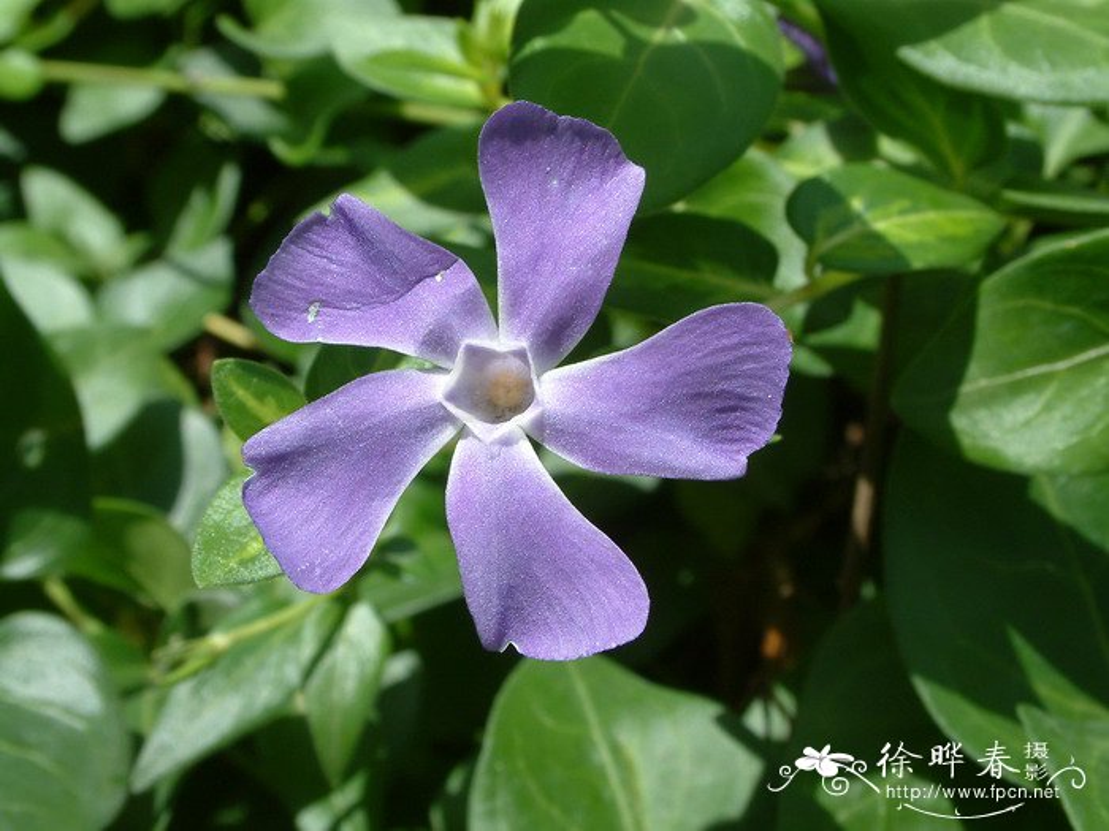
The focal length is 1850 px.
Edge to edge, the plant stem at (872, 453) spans 0.2 centimetres.
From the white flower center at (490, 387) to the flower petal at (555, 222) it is 1.6 centimetres.
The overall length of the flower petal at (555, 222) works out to 1.8 centimetres.
